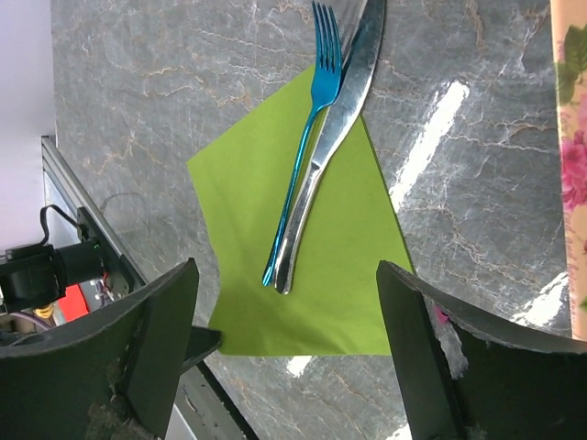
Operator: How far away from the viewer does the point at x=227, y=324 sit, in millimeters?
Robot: 365
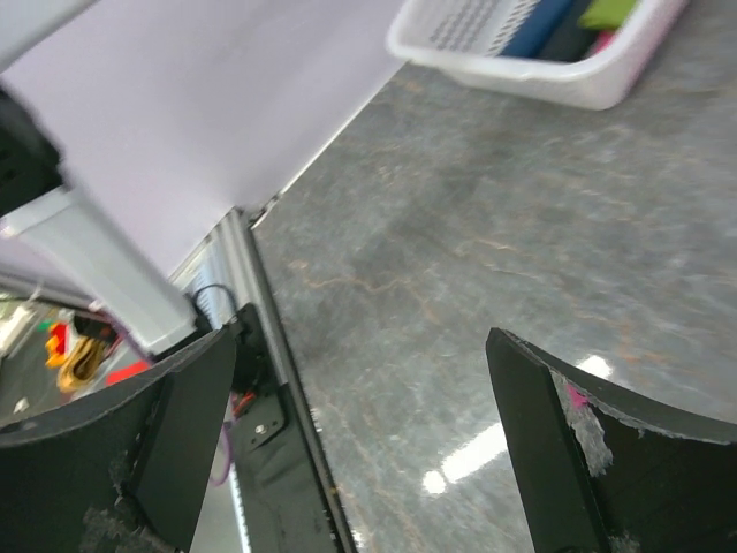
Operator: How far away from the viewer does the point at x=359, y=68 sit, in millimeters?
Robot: 686
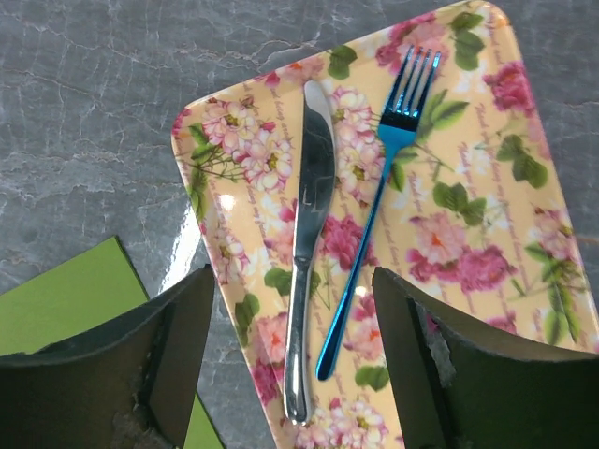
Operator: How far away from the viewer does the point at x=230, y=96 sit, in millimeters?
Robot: 228
